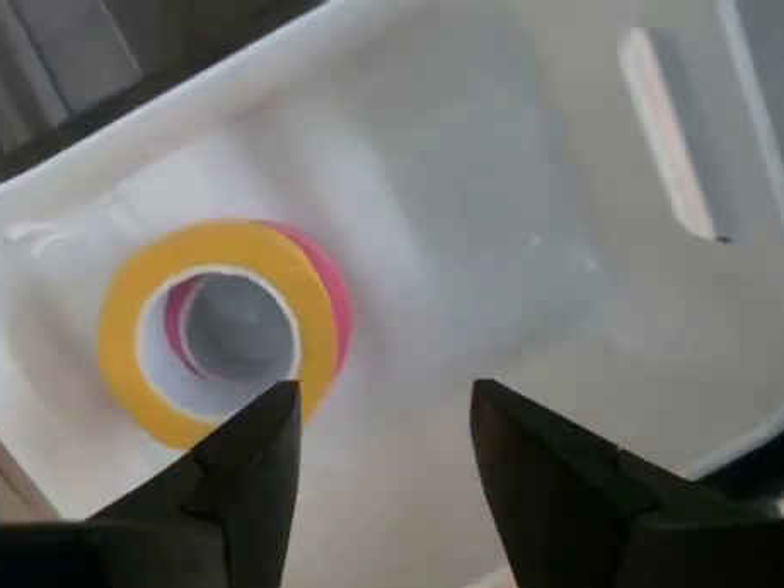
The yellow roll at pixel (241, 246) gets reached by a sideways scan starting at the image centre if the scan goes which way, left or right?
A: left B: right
A
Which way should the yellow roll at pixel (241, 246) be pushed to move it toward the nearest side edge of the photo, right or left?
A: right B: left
B
